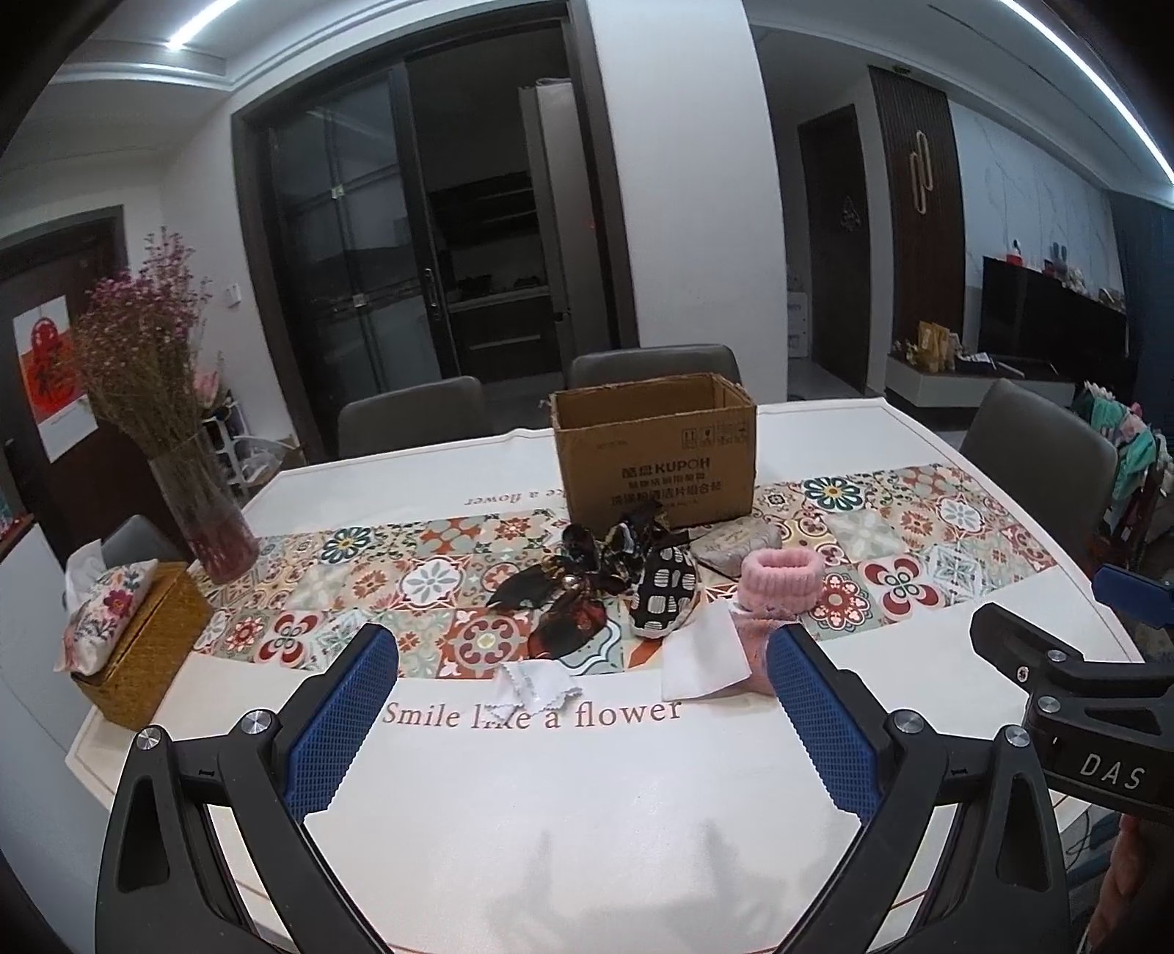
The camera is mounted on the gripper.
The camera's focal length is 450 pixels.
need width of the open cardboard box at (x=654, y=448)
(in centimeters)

roughly 22.9 centimeters

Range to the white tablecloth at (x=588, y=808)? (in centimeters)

roughly 27.9 centimeters

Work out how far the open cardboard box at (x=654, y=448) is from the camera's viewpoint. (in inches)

roughly 19.3 inches

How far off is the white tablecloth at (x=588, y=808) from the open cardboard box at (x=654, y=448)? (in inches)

roughly 14.3 inches

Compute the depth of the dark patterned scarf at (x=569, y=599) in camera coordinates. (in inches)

roughly 17.7 inches

